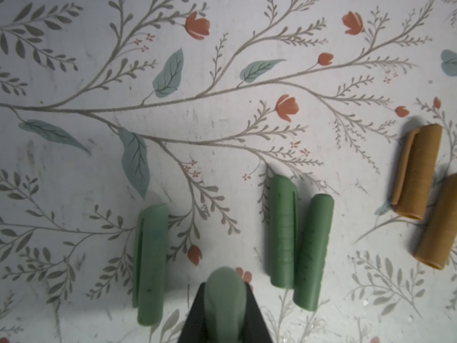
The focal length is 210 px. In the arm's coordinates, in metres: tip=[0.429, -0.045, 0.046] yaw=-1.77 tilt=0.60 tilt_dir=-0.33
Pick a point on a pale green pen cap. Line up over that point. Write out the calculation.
Pale green pen cap: at (225, 308)
Going straight down, the gripper lands at: (222, 293)
Offset right in the picture ≈ -0.001 m
Offset up in the picture ≈ 0.004 m
Picture right, in the arm's axes = (cos(yaw), sin(yaw)) = (cos(-1.77), sin(-1.77)) = (-0.198, -0.980)
Picture up, in the arm's axes = (-sin(yaw), cos(yaw)) = (0.980, -0.198)
Move = offset right · picture right + offset up · picture up = -0.001 · (-0.198, -0.980) + 0.004 · (0.980, -0.198) = (0.004, 0.000) m
Goal = tip + move = (0.429, -0.045) + (0.004, 0.000) = (0.433, -0.045) m
Length of the move = √(0.004² + 0.000²) = 0.004 m
Already lined up (within 0.02 m)? 0.004 < 0.02, so yes
